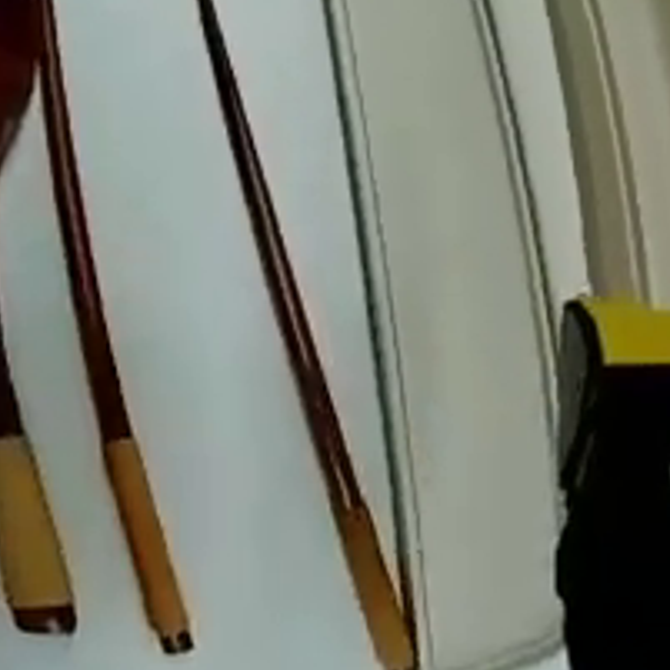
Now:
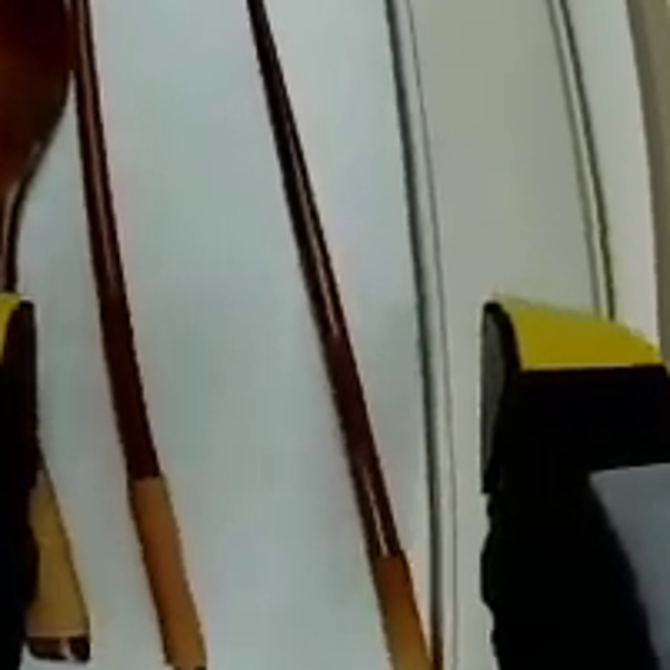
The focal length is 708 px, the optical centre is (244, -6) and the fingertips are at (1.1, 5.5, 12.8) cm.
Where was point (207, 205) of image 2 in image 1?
[166, 187]
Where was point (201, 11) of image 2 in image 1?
[153, 11]
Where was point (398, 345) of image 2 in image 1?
[349, 318]
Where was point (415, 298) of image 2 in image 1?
[361, 274]
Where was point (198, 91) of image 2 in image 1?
[151, 84]
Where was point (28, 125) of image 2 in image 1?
[1, 112]
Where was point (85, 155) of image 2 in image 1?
[51, 141]
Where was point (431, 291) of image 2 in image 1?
[377, 268]
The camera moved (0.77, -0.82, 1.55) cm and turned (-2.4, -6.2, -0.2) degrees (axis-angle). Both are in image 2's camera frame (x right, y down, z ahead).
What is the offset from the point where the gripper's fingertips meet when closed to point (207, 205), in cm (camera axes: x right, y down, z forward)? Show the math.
In image 1: (166, 187)
Lens distortion: small
Without the rotation = (166, 187) rotated by (2.4, 6.2, 0.2) degrees = (243, 154)
Shift in y = 154 − 205 = -51 px
Pixels from centre = 154 − (-6) = 160 px
Depth = (focal length × move down − pixels from centre × move ahead) ÷ shift = (708 × (-0.82) − 160 × 1.55) ÷ (-51) = (-580.56 − 248) ÷ (-51) = -828.56 ÷ (-51) = 16.2 cm
Right of the camera = (x − centre x) × depth ÷ focal length = (207 − 244) × 16.2 ÷ 708 = -0.8 cm
Down from the camera = (y − centre y) × depth ÷ focal length = (205 − (-6)) × 16.2 ÷ 708 = 4.8 cm
Offset = (right, down, depth) − fingertips = (-0.8, 4.8, 16.2) − (1.1, 5.5, 12.8) = (-1.9, -0.7, 3.4) cm
Would the fingertips close on that exact spot? no
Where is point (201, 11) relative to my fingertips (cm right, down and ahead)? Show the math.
In image 1: (153, 11)
Lens distortion: small
Without the rotation = (153, 11) rotated by (2.4, 6.2, 0.2) degrees = (230, -19)
Shift in y = -19 − 11 = -30 px
Pixels from centre = -19 − (-6) = -13 px
Depth = (focal length × move down − pixels from centre × move ahead) ÷ shift = (708 × (-0.82) − (-13) × 1.55) ÷ (-30) = (-580.56 − (-20.15)) ÷ (-30) = -560.41 ÷ (-30) = 18.7 cm
Right of the camera = (x − centre x) × depth ÷ focal length = (201 − 244) × 18.7 ÷ 708 = -1.1 cm
Down from the camera = (y − centre y) × depth ÷ focal length = (11 − (-6)) × 18.7 ÷ 708 = 0.4 cm
Offset = (right, down, depth) − fingertips = (-1.1, 0.4, 18.7) − (1.1, 5.5, 12.8) = (-2.2, -5.1, 5.9) cm
Would the fingertips close on that exact spot? no
